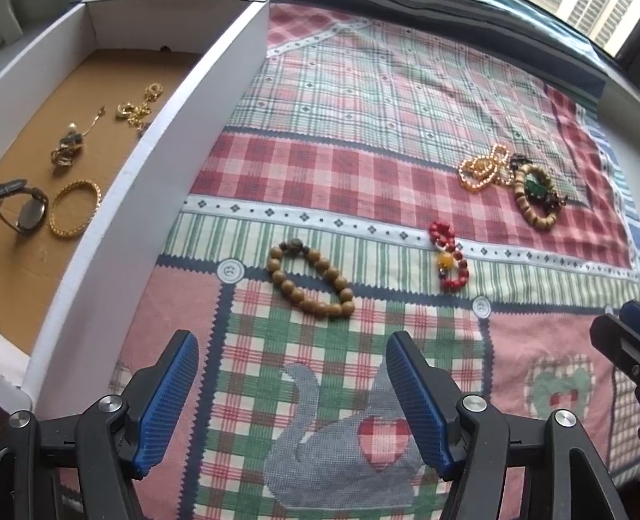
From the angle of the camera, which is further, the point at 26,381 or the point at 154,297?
the point at 154,297

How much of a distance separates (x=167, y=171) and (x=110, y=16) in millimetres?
355

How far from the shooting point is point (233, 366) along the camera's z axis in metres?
0.251

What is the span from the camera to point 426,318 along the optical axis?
29.2 centimetres

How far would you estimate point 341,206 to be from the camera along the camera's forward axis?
324 millimetres

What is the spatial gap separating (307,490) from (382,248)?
223mm

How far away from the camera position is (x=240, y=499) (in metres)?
0.205

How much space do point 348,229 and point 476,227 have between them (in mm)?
151

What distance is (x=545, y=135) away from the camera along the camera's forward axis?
0.451 meters

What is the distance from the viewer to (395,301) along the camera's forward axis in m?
0.295

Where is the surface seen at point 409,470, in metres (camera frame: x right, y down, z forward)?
(0.078, 0.175, 0.235)

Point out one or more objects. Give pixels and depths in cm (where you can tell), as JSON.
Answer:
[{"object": "watch", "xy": [19, 210], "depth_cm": 26.2}, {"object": "gold bangle", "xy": [73, 209]}, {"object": "white box", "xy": [205, 68], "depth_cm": 24.8}, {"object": "brown bead bracelet", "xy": [311, 279]}, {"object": "amber bead strand", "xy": [484, 167]}, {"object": "red bead bracelet", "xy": [447, 255]}]

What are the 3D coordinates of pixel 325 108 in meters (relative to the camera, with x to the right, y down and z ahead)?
(0.009, -0.181, 0.377)

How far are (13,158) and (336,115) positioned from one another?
0.424 metres

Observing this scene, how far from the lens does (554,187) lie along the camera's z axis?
0.372 m

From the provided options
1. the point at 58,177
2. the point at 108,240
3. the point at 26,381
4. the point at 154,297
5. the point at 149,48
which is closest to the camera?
the point at 26,381

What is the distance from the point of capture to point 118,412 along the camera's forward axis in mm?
67

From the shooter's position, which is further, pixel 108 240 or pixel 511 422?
pixel 108 240
